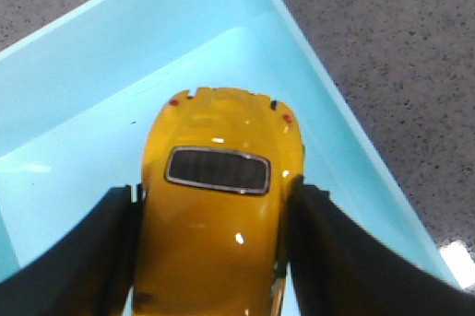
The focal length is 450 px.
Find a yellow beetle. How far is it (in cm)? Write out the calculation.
Location: (222, 163)
Edge pixels: (144, 216), (284, 232)
Size in pixels = √((284 - 144)² + (232 - 216)²) = 141 px
Actual size ≈ 3.6 cm
Distance = focal length · actual size / size in pixels = 450 · 3.6 / 141 = 11.5 cm
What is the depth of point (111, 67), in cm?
29.0
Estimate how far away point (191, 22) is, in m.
0.286
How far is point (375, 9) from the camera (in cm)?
30.8
